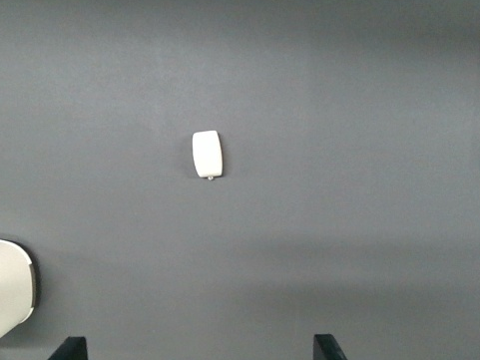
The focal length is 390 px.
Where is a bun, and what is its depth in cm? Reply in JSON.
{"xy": [208, 156], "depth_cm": 53.2}
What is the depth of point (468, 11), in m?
0.514
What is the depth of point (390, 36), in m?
0.523
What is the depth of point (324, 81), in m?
0.535
